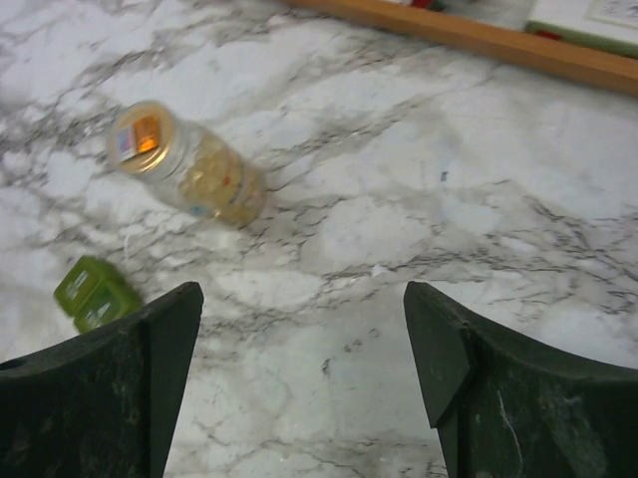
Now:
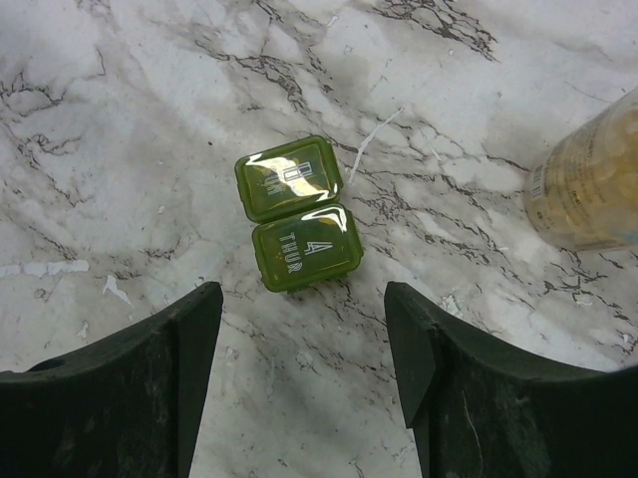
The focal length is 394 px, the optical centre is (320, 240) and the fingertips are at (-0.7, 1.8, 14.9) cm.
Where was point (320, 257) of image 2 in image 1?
[107, 313]
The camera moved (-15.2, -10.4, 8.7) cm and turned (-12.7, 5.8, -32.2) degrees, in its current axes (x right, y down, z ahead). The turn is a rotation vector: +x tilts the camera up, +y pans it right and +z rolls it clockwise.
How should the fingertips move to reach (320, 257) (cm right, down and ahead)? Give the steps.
Match in image 1: (107, 313)
Lens distortion: small
Without the rotation = (107, 313) rotated by (12.7, -5.8, 32.2) degrees = (68, 85)
Disparity in x = 68 - 320 = -252 px
Pixels from centre = 68 - 320 = -252 px
Depth = (focal length × move right - pixels from centre × move ahead) / disparity = (394 × (-15.2) - (-252) × 8.7) / (-252) = (-5988.8 - (-2192.4)) / (-252) = -3796.4 / (-252) = 15.1 cm
Right of the camera = (x - centre x) × depth / focal length = (320 - 320) × 15.1 / 394 = 0.0 cm
Down from the camera = (y - centre y) × depth / focal length = (257 - 240) × 15.1 / 394 = 0.7 cm
From the fingertips = (right, down, depth) - fingertips = (0.0, 0.7, 15.1) - (-0.7, 1.8, 14.9) = (0.7, -1.1, 0.2) cm
Would the fingertips close on that exact spot? maybe
